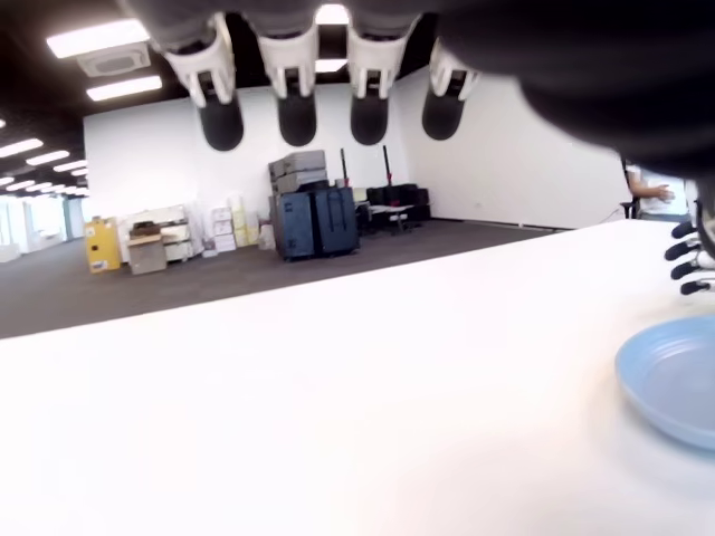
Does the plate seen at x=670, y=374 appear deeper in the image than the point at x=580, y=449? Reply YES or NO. YES
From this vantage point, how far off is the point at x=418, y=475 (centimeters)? Approx. 21.6 cm
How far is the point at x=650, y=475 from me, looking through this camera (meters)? Approx. 0.166 m
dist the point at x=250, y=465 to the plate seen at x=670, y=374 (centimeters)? Approx. 27.4 cm
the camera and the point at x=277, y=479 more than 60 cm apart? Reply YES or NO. NO
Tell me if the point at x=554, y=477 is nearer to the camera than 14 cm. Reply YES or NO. NO
